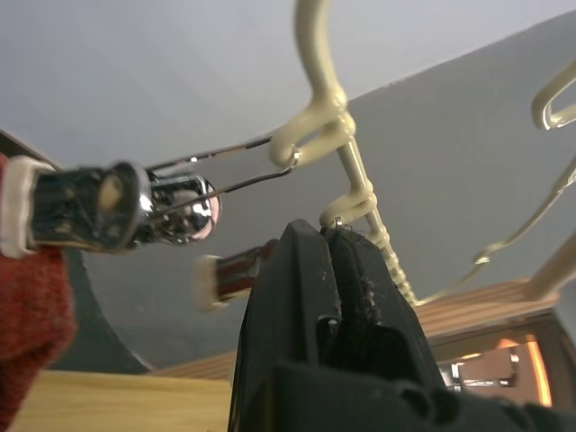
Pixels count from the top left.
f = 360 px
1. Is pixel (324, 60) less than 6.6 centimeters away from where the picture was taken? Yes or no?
No
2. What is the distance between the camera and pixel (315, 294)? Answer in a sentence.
From the viewpoint of this photo, pixel (315, 294) is 6.4 centimeters away.
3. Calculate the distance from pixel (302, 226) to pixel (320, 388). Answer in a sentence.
Pixel (302, 226) and pixel (320, 388) sit about 4.0 centimeters from each other.
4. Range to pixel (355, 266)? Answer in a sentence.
Looking through the camera, pixel (355, 266) is about 7.4 centimeters away.
